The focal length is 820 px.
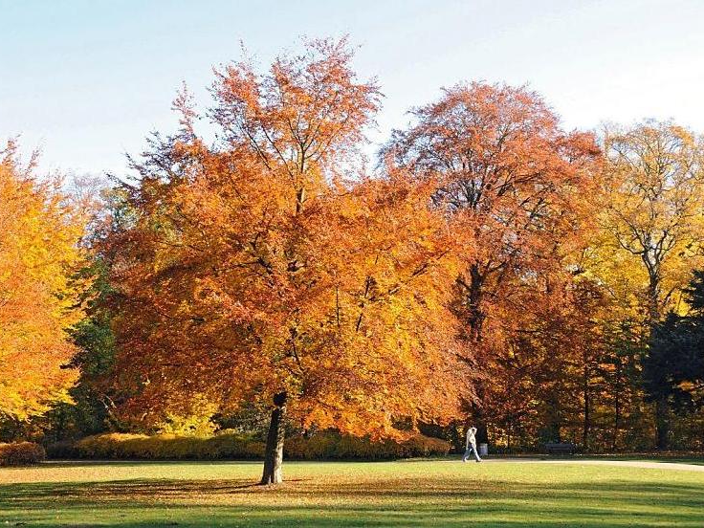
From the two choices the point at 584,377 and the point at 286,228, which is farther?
the point at 584,377

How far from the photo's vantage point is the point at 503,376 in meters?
39.5

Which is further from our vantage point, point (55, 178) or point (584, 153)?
point (584, 153)

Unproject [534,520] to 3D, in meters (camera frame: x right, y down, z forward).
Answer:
(3.14, 4.42, 14.06)

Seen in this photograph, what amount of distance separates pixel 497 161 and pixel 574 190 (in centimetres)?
453

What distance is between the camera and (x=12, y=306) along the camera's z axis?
21599mm

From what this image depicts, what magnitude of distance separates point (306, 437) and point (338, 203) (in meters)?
20.7

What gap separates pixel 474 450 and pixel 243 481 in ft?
36.3

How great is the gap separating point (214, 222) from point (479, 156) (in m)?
23.2

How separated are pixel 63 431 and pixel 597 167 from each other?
3251 centimetres

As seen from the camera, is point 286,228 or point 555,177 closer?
point 286,228

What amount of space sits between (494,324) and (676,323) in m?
8.27

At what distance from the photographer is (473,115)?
41.0 meters

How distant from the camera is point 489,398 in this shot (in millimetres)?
38519

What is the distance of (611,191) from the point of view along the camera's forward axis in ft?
145

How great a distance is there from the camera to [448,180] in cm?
3933

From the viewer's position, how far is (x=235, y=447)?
39.1 metres

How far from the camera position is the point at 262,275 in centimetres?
1988

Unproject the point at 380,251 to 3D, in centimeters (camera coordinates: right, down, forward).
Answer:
(69, -31, 1983)

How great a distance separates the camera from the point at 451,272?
2048 centimetres

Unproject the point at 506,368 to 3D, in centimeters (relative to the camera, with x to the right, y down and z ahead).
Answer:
(773, 524, 4087)

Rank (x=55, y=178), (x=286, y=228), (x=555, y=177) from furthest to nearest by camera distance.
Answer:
1. (x=555, y=177)
2. (x=55, y=178)
3. (x=286, y=228)

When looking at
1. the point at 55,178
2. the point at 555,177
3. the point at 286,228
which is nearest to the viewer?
the point at 286,228
